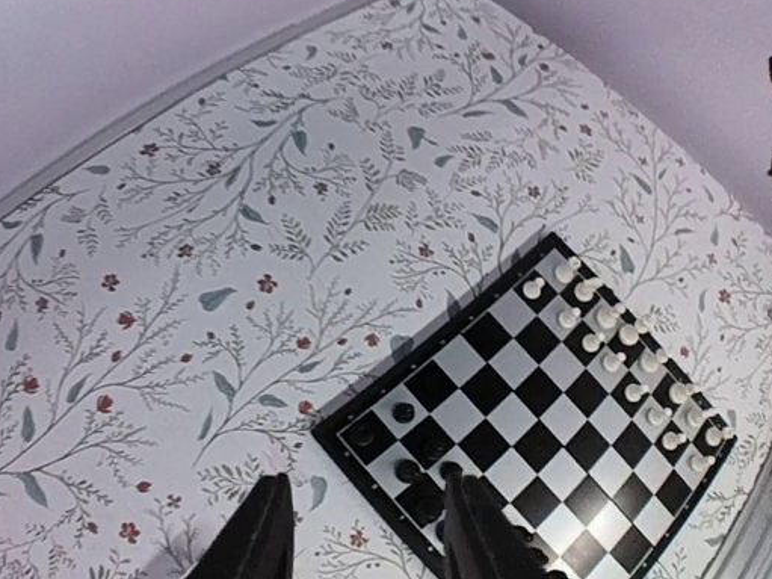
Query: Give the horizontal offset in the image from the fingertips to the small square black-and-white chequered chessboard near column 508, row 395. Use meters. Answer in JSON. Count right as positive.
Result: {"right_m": 0.110}
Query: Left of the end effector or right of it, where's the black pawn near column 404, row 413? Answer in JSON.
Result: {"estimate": "right"}
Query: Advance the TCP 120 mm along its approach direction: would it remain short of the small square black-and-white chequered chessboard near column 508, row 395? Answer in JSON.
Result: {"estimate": true}
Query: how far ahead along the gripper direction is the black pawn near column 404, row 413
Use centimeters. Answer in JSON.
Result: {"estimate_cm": 21.5}
